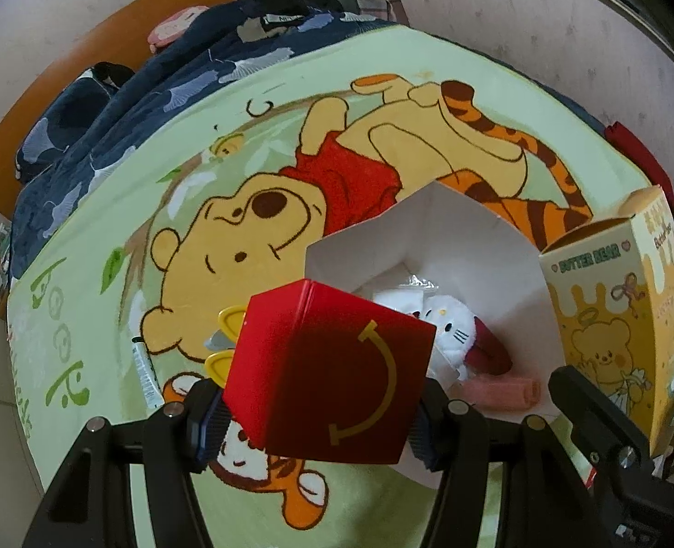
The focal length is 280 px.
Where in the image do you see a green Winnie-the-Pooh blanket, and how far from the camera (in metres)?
[108,229], 0.469 metres

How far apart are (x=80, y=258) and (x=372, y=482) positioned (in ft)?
2.356

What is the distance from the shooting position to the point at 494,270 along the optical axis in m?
0.211

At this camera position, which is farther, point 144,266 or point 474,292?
point 144,266

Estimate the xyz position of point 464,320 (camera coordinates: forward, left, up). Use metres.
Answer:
(0.249, -0.121, -0.043)

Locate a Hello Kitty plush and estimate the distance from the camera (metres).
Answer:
(451,328), 0.250 metres

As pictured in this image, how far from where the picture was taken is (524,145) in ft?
1.400

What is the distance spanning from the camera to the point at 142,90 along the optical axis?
0.706 meters

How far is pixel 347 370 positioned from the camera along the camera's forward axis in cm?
7.7

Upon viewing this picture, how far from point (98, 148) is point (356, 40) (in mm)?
942

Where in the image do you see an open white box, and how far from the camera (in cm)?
(440, 229), 23.8 cm

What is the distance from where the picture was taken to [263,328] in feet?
0.271

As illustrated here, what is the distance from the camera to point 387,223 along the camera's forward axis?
0.679 ft

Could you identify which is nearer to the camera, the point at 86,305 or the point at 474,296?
the point at 474,296

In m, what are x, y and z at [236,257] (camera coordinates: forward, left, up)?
(0.392, 0.144, 0.024)

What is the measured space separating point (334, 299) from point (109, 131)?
1.149 meters

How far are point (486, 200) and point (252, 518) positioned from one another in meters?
0.564

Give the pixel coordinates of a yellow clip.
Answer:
[225,340]

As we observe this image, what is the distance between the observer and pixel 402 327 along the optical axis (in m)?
0.085

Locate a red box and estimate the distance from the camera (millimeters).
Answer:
(325, 376), 75 millimeters

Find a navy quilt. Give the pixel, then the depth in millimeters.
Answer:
(140,104), 697 millimeters

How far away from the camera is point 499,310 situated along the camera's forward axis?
223 millimetres

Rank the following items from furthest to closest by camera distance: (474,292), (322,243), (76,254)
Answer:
1. (76,254)
2. (474,292)
3. (322,243)
